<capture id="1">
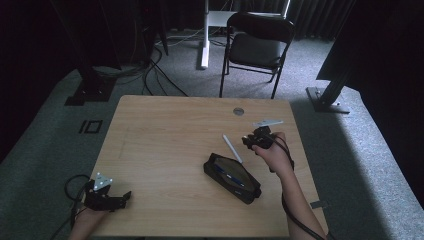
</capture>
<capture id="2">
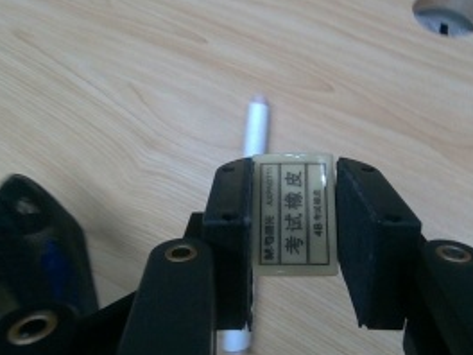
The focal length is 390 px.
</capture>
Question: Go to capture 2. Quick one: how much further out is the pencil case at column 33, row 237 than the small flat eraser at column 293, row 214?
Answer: ~2.2 inches.

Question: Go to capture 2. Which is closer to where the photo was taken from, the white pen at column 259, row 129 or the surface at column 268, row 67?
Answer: The white pen at column 259, row 129.

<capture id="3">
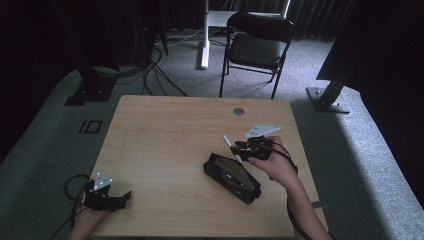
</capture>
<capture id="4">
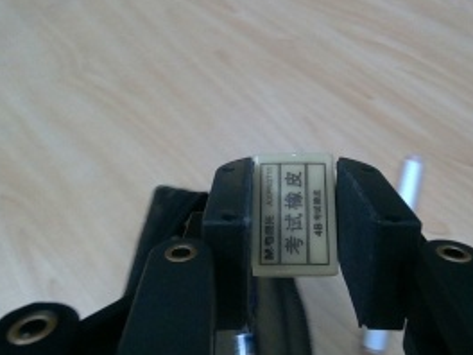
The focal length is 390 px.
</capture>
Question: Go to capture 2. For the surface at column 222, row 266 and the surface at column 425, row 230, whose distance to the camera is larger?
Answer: The surface at column 425, row 230.

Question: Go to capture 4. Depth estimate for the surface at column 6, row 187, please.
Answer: ~12.3 inches.

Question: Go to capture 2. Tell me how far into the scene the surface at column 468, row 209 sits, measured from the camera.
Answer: ~8.0 inches.

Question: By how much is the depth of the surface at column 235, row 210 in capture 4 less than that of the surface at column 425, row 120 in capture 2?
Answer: 5.9 inches.

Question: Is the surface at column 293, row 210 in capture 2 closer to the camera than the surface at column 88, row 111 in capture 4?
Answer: Yes.

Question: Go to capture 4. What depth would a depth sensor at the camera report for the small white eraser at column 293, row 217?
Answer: ~3.8 inches.

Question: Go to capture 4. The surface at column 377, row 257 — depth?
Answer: ~2.9 inches.

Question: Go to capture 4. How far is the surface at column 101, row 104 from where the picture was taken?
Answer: ~13.9 inches.

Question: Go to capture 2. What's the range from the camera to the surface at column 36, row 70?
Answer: ~11.2 inches.

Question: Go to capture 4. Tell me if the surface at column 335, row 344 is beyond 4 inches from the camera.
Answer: Yes.

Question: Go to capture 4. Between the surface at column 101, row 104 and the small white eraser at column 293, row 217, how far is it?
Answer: ~11.8 inches.

